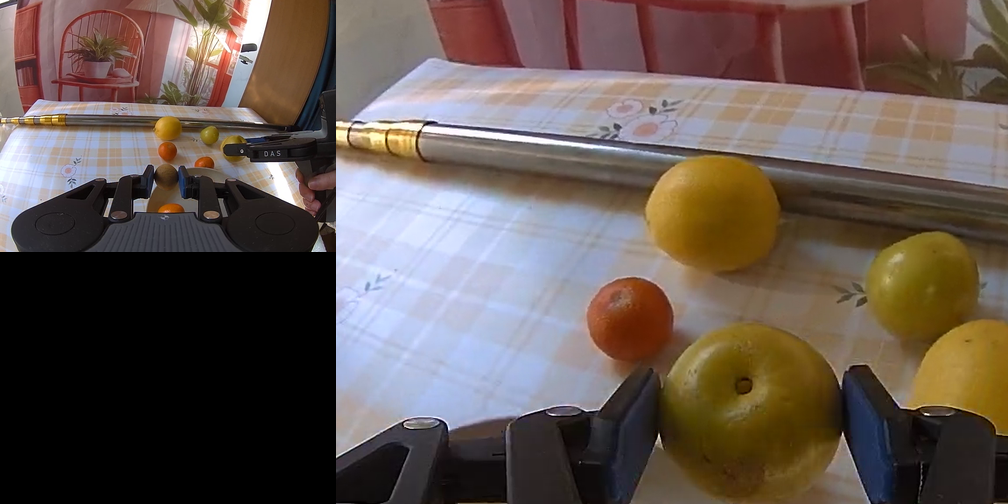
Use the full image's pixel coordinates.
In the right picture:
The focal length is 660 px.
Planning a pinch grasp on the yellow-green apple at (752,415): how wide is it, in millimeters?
Maybe 38 millimeters.
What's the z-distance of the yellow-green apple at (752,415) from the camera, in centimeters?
Around 12.5 centimeters.
